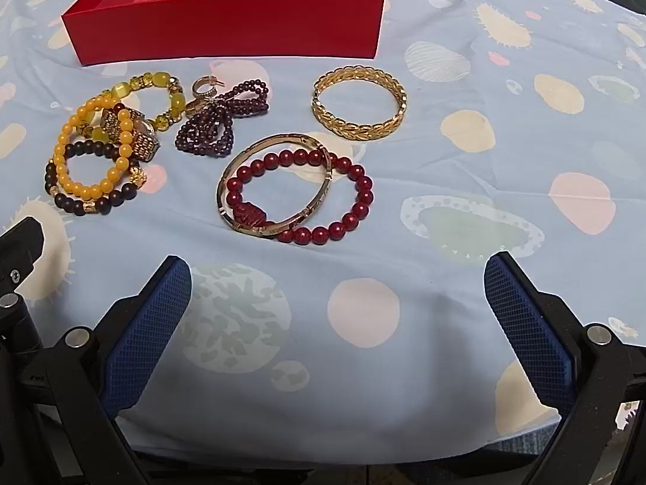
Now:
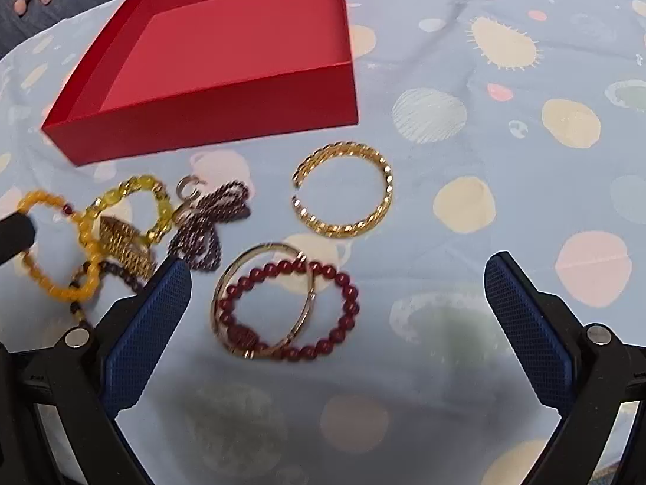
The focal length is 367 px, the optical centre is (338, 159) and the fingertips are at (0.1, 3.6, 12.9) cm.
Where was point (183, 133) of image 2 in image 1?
[204, 42]
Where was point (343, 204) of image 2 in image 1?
[359, 114]
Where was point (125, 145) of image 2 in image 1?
[141, 48]
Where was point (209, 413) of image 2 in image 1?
[202, 295]
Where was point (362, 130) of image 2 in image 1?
[377, 63]
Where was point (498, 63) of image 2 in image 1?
[497, 39]
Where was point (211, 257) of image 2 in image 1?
[224, 142]
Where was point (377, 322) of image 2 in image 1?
[388, 216]
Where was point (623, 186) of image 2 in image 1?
[603, 148]
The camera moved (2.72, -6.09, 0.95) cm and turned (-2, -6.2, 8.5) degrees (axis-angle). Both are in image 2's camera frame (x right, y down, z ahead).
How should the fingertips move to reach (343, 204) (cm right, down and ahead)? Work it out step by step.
In image 1: (359, 114)
Lens distortion: small
With the camera's turn undone = (359, 114) rotated by (2, 6.2, -8.5) degrees = (391, 95)
Disparity in y = 95 - 204 = -109 px
Pixels from centre = 95 - 159 = -64 px
Depth = (focal length · move down - pixels from centre · move ahead) / disparity = (367 · (-6.09) - (-64) · 0.95) / (-109) = (-2235.03 - (-60.8)) / (-109) = -2174.23 / (-109) = 19.9 cm
Right of the camera = (x - centre x) · depth / focal length = (343 - 338) · 19.9 / 367 = 0.3 cm
Down from the camera = (y - centre y) · depth / focal length = (204 - 159) · 19.9 / 367 = 2.4 cm
From the fingertips = (right, down, depth) - fingertips = (0.3, 2.4, 19.9) - (0.1, 3.6, 12.9) = (0.2, -1.2, 7.0) cm
If I closed now, would that point be between the fingertips? no
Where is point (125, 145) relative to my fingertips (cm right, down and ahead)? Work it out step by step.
In image 1: (141, 48)
Lens distortion: too large to triangulate
Depth ≈ 23.3 cm
Right of the camera ≈ -15.4 cm
Down from the camera ≈ -1.0 cm
From the fingertips = (right, down, depth) - fingertips = (-15.4, -1.0, 23.3) - (0.1, 3.6, 12.9) = (-15.5, -4.6, 10.4) cm
If I closed now, would that point be between the fingertips? no
